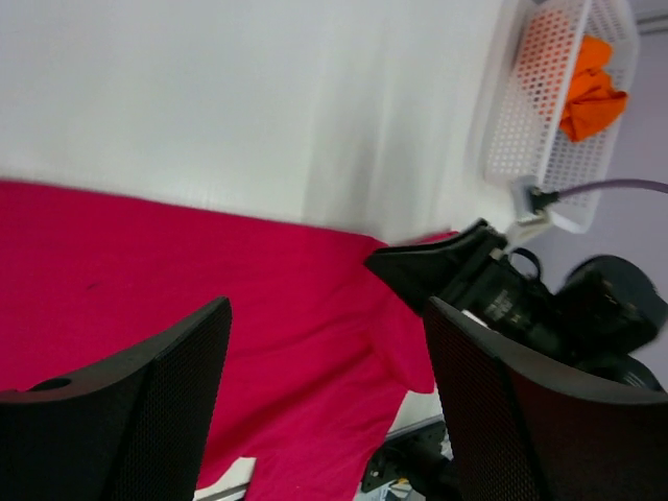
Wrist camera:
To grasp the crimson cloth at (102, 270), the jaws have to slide left.
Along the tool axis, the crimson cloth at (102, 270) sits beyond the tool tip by 0.115 m.
